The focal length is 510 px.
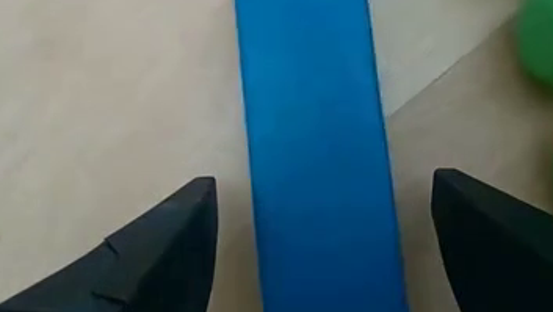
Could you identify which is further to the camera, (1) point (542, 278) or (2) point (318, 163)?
(2) point (318, 163)

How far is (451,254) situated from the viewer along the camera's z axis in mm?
97

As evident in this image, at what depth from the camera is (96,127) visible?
0.402ft

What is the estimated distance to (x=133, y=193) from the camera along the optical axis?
0.398 feet

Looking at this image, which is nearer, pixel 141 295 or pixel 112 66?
pixel 141 295

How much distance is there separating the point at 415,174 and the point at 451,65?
2.8cm

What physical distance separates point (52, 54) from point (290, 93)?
0.062 m

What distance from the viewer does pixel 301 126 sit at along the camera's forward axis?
4.20 inches

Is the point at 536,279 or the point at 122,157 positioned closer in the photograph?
the point at 536,279

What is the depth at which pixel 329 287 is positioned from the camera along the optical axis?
0.104m

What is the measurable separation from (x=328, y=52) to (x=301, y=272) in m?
0.046

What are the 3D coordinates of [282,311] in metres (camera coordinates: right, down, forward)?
(0.001, 0.031, 0.104)

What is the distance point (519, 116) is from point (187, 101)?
80 mm

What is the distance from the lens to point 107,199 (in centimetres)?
12.1

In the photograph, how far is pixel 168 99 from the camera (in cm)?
12.3

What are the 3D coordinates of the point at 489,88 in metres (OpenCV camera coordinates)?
(0.051, -0.016, 0.122)

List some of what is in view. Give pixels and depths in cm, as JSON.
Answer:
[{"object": "thin blue bar", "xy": [318, 143], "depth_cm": 10.6}]

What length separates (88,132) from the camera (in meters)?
0.122
